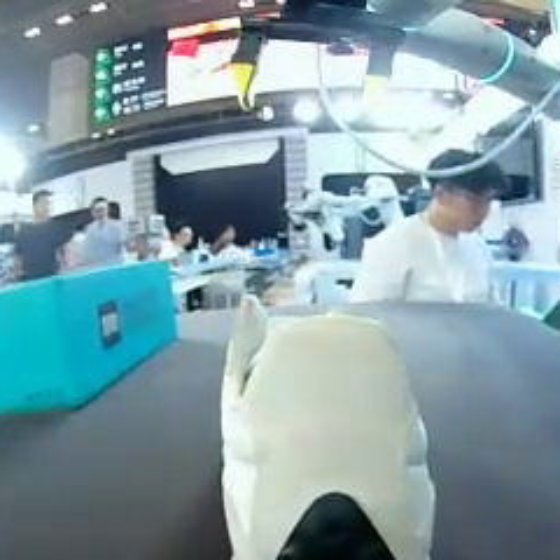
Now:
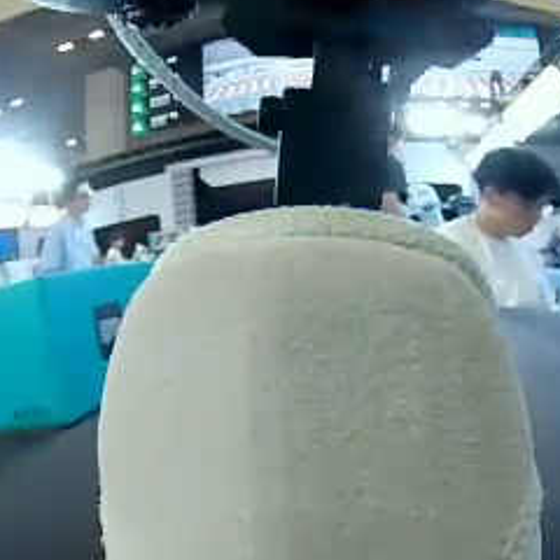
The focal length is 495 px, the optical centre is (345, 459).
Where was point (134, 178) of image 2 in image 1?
[95, 165]
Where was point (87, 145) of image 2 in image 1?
[49, 132]
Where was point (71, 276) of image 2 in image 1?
[83, 276]
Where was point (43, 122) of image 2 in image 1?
[6, 108]
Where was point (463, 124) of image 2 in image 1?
[424, 115]
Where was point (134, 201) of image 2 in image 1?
[94, 188]
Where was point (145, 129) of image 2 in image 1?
[107, 115]
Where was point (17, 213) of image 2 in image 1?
out of view
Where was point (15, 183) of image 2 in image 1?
out of view
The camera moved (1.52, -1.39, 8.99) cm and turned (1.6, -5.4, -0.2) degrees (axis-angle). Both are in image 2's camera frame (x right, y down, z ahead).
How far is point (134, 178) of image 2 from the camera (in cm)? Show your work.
In image 1: (95, 165)
Lens distortion: too large to triangulate
Depth: about 490.5 cm
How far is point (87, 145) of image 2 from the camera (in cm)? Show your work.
In image 1: (49, 132)
Lens distortion: too large to triangulate
Depth: about 467.5 cm
